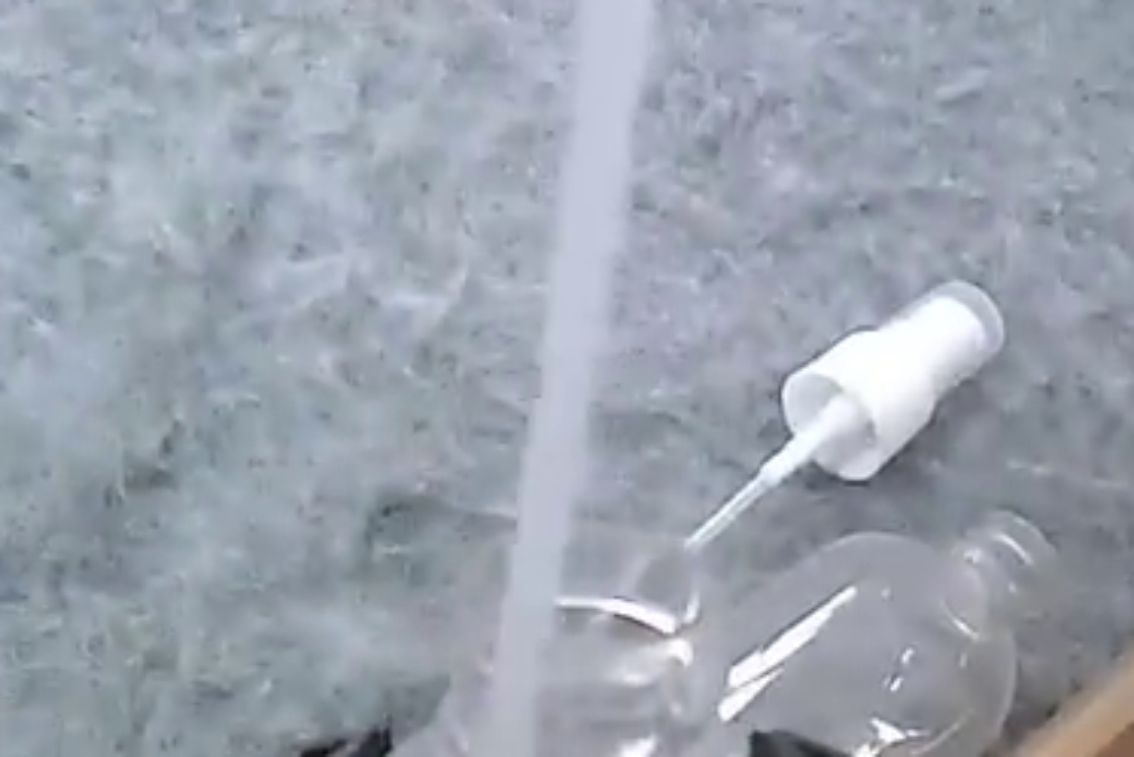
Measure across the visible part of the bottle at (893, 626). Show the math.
Physical span ≈ 4.4 cm
Opposite edges: (773, 578), (1013, 674)
Span in the image = √((1013 − 773)² + (674 − 578)²) = 258 px
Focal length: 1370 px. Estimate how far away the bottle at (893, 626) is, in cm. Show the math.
Depth = focal length × physical span / span in the image = 1370 × 4.4 / 258 = 23.4 cm
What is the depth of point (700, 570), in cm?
24.8
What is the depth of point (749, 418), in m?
0.263
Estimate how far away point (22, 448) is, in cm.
23.8
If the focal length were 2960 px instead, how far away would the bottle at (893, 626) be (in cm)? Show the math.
Depth = focal length × physical span / span in the image = 2960 × 4.4 / 258 = 50.5 cm
